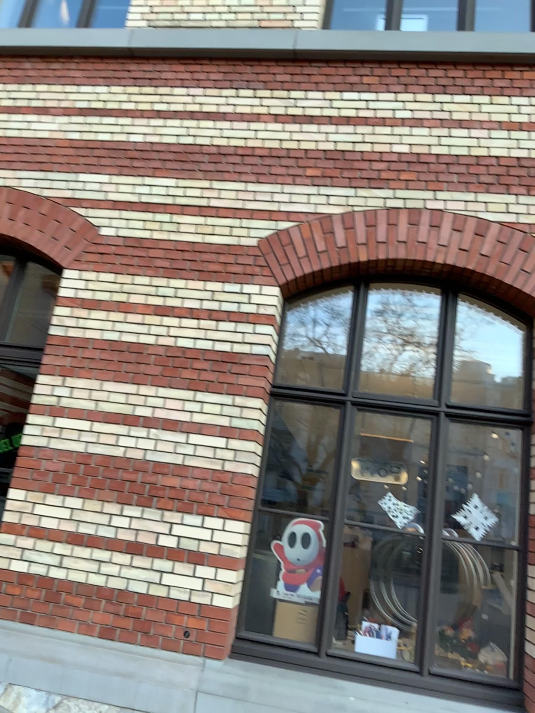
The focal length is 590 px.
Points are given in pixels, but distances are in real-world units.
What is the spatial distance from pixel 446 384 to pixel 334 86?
2330 millimetres

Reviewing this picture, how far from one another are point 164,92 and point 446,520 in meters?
3.73

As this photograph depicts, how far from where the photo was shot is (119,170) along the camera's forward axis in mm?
4430

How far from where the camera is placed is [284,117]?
4.38 metres

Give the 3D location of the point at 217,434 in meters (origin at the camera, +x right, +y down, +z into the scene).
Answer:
(-0.31, 0.54, 3.77)

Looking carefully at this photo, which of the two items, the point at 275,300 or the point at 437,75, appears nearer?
the point at 275,300

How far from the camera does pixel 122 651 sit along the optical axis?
11.3 feet

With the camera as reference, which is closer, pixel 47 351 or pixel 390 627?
pixel 390 627

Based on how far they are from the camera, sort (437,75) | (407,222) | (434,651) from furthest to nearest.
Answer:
(437,75) → (407,222) → (434,651)

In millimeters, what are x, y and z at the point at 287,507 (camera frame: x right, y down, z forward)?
(137, 1059, 3977)

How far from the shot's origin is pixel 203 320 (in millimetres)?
4004

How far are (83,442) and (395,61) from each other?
351 centimetres

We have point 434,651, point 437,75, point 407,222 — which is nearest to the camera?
point 434,651

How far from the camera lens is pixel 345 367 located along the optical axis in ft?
13.2

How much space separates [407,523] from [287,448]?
0.90 m

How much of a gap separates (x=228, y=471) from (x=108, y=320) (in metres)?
1.33

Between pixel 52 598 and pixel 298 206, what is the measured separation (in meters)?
2.99

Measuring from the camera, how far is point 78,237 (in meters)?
4.32

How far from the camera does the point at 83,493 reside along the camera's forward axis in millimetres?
3770

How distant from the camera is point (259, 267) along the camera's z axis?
4066 mm

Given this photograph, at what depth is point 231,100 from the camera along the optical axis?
450 centimetres

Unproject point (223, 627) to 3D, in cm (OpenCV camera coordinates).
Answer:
(-26, 164, 351)
